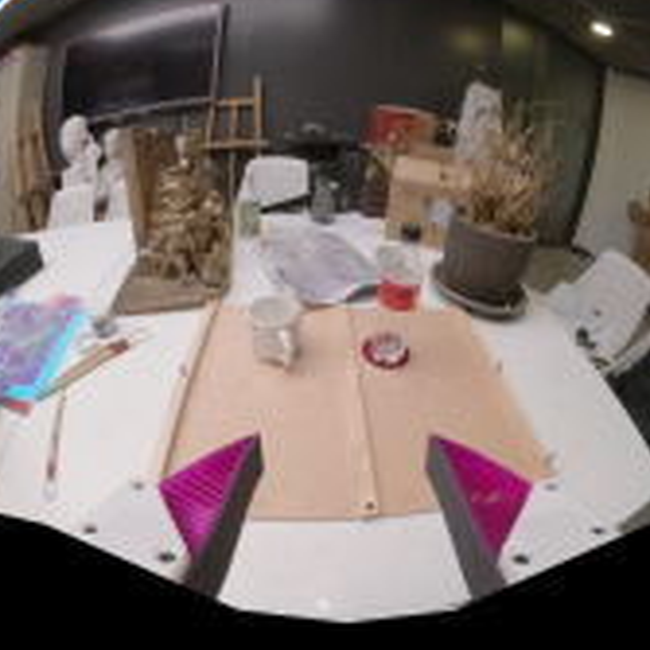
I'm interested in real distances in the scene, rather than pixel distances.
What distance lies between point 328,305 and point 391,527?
0.48 meters

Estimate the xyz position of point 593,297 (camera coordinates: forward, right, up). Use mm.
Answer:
(1240, 1273, 119)

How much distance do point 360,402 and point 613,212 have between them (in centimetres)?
406.2

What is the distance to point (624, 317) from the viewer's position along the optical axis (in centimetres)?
104.5

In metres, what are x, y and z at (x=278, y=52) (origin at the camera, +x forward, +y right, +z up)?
(1.855, -0.385, 1.969)

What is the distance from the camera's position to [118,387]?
499mm

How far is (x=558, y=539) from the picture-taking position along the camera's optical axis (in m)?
0.06

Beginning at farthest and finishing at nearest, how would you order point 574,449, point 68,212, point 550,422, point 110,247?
point 68,212, point 110,247, point 550,422, point 574,449

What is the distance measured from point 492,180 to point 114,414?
2.926 ft

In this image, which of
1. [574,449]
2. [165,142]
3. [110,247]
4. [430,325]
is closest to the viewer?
[574,449]

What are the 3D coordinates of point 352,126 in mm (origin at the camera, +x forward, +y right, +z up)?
(2267, 186, 1506)

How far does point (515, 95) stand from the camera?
221.8 centimetres

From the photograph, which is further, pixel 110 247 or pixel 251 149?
pixel 251 149

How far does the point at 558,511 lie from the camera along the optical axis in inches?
2.85

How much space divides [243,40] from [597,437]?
2856mm

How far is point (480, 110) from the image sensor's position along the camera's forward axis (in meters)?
1.79

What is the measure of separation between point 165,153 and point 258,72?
5.755ft

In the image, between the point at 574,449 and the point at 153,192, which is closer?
the point at 574,449

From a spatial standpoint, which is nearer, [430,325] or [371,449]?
[371,449]

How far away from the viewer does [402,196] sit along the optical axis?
3.197 feet

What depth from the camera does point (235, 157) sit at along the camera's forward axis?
2295 millimetres

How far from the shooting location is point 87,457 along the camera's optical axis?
1.243 feet

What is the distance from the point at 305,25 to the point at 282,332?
2.51m
